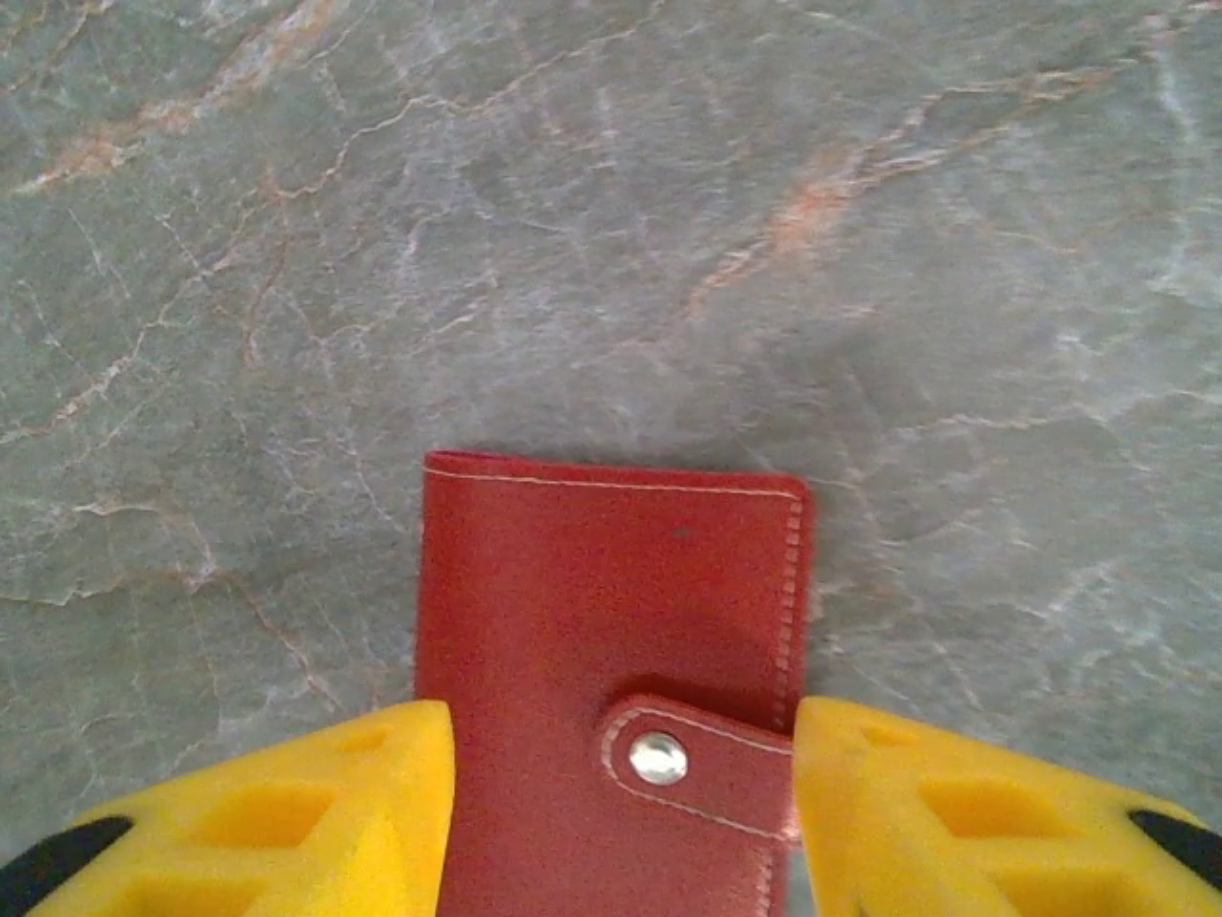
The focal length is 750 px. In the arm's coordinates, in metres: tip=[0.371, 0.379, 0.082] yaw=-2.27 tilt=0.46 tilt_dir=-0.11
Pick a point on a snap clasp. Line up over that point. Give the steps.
Snap clasp: at (659, 759)
Spot straight below the gripper: (688, 623)
Error right in the image ≈ -0.004 m
Error up in the image ≈ -0.024 m
Image right, in the arm's axes = (cos(yaw), sin(yaw)) = (cos(-2.27), sin(-2.27)) = (-0.644, -0.765)
Image up, in the arm's axes = (-sin(yaw), cos(yaw)) = (0.765, -0.644)
Move = error right × image right + error up × image up = -0.004 × (-0.644, -0.765) + (-0.024) × (0.765, -0.644) = (-0.016, 0.019) m
Target = tip + move = (0.371, 0.379) + (-0.016, 0.019) = (0.355, 0.398) m
Length of the move = √((-0.016)² + 0.019²) = 0.025 m
Lined up before moving (within 0.02 m)? 0.025 ≥ 0.02, so no
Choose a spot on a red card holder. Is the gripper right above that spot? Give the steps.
Red card holder: at (611, 595)
Spot straight below the gripper: (688, 623)
Error right in the image ≈ -0.014 m
Error up in the image ≈ 0.005 m
Image right, in the arm's axes = (cos(yaw), sin(yaw)) = (cos(-2.27), sin(-2.27)) = (-0.644, -0.765)
Image up, in the arm's axes = (-sin(yaw), cos(yaw)) = (0.765, -0.644)
Move = error right × image right + error up × image up = -0.014 × (-0.644, -0.765) + 0.005 × (0.765, -0.644) = (0.013, 0.007) m
Target = tip + move = (0.371, 0.379) + (0.013, 0.007) = (0.384, 0.386) m
Length of the move = √(0.013² + 0.007²) = 0.015 m
Lined up (within 0.02 m)? 0.015 < 0.02, so yes
